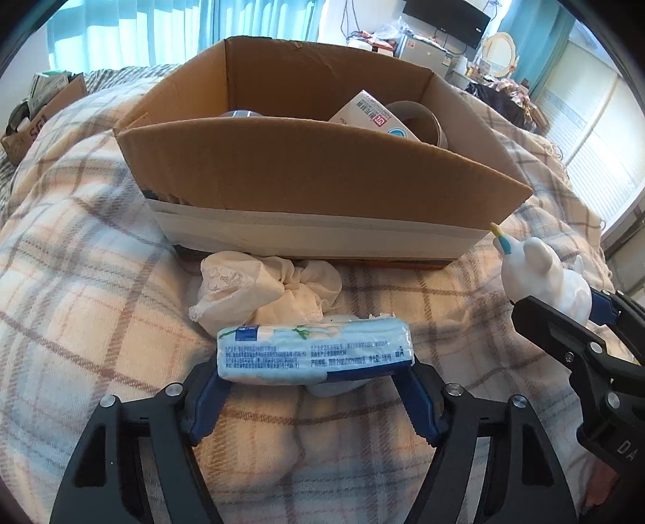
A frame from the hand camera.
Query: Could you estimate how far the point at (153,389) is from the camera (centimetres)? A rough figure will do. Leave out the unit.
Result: 8
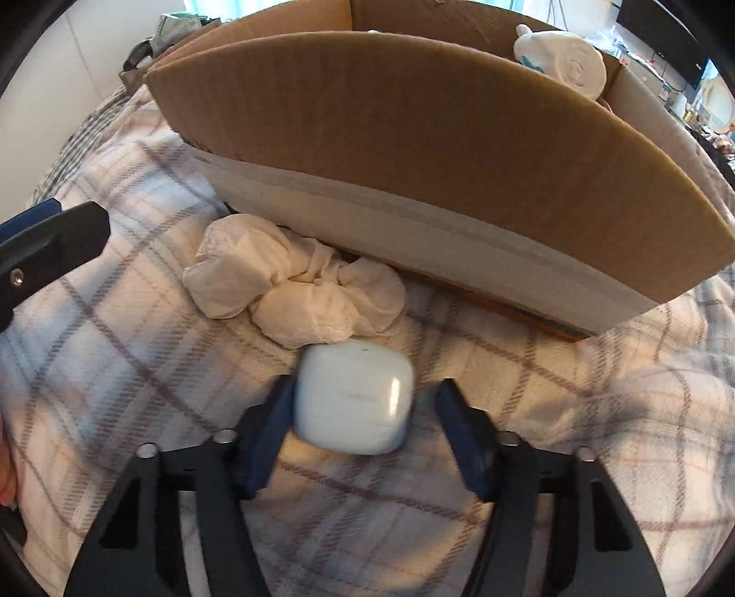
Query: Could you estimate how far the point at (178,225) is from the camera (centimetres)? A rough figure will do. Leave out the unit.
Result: 12
